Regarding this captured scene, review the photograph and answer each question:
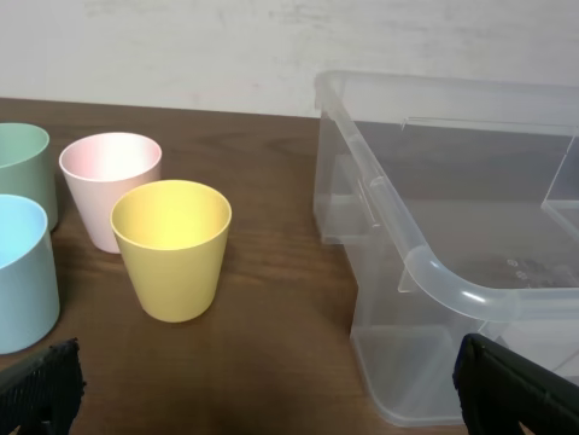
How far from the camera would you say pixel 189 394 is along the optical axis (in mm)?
243

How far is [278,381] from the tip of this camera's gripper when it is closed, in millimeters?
180

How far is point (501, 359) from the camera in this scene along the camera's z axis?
8.2 centimetres

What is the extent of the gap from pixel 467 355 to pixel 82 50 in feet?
1.986

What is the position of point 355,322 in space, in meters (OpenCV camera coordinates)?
(0.048, 0.077, 0.292)

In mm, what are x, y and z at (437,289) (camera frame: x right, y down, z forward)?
(59, 29, 163)

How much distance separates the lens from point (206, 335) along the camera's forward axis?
0.279m

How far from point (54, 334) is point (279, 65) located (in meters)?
0.443

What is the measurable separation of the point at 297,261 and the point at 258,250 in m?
0.037

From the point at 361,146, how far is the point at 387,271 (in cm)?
7.9

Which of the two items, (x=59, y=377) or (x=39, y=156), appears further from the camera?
(x=39, y=156)

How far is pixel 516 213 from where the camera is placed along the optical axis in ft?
1.477

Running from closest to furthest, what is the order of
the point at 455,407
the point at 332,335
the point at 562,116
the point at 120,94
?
the point at 455,407 < the point at 332,335 < the point at 562,116 < the point at 120,94

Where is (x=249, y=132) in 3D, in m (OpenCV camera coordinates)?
(-0.058, -0.120, 0.549)

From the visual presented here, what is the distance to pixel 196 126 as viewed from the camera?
1.790 ft

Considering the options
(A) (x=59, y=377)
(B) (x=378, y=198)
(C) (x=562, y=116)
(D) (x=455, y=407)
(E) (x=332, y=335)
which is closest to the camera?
(A) (x=59, y=377)

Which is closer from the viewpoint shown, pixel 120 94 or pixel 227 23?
pixel 227 23

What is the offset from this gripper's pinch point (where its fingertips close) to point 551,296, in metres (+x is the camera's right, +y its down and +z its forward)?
(0.114, -0.002, 0.071)

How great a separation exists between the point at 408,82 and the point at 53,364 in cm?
36.3

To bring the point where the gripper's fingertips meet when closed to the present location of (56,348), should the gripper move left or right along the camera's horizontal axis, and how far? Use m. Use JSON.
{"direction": "left", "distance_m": 0.044}

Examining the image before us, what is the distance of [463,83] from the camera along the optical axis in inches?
14.93

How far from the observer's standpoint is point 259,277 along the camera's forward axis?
0.332 metres

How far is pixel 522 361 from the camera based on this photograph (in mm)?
80

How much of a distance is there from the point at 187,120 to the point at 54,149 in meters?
0.182

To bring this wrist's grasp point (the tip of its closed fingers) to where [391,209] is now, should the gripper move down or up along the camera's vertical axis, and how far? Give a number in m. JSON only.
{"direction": "up", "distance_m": 0.038}

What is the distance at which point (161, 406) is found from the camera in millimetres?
234
